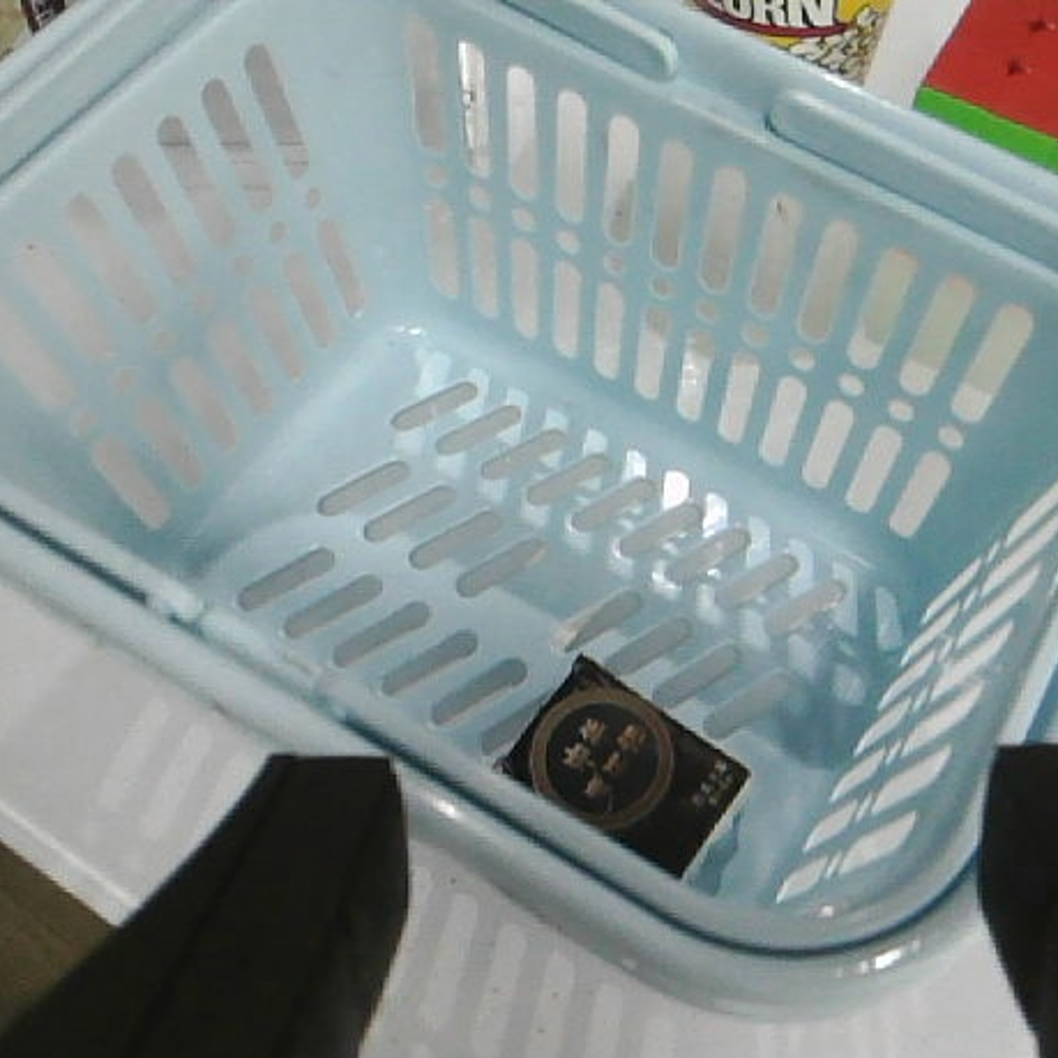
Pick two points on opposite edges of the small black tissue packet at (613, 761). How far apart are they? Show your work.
Physical size ~ 7.1 cm
Opposite edges: (539, 710), (715, 832)
Apparent size = sqrt((715 - 539)**2 + (832 - 710)**2) = 214 px
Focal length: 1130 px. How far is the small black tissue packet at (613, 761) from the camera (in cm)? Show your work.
Distance from the camera = focal length * physical size / apparent size = 1130 * 7.1 / 214 = 37.5 cm
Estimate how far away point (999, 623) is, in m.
0.296
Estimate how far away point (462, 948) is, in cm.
38.4
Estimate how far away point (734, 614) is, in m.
0.436
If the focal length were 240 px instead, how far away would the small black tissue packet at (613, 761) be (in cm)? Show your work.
Distance from the camera = focal length * physical size / apparent size = 240 * 7.1 / 214 = 8.0 cm
